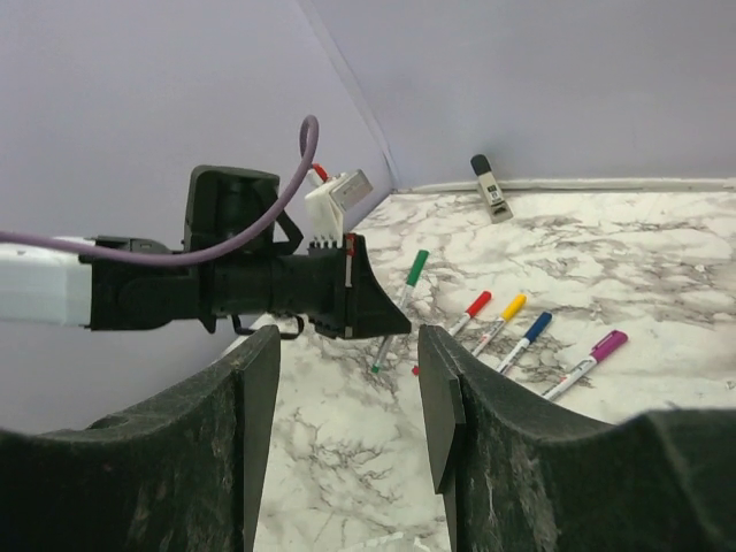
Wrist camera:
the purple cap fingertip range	38.0 cm
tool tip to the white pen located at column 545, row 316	40.3 cm
